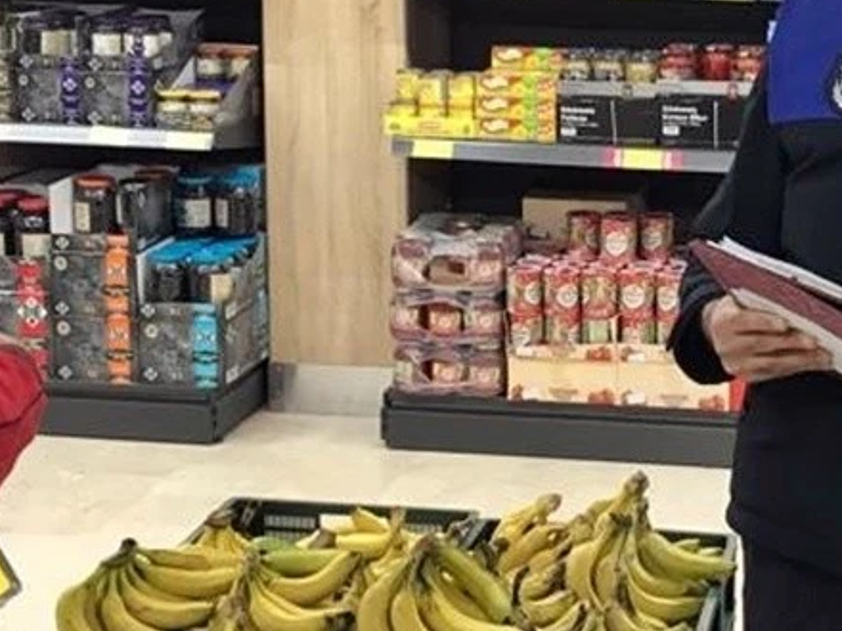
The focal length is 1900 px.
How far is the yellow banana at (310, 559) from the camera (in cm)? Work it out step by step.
Opposite edges: (261, 553), (346, 552)
True span ≈ 12.2 cm
Span in the image = √((346 - 261)² + (553 - 552)²) = 85 px
Depth = focal length × true span / span in the image = 1900 × 12.2 / 85 = 272.7 cm
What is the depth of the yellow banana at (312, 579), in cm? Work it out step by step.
Opposite edges: (262, 569), (360, 561)
True span ≈ 13.4 cm
Span in the image = √((360 - 262)² + (569 - 561)²) = 98 px
Depth = focal length × true span / span in the image = 1900 × 13.4 / 98 = 259.8 cm
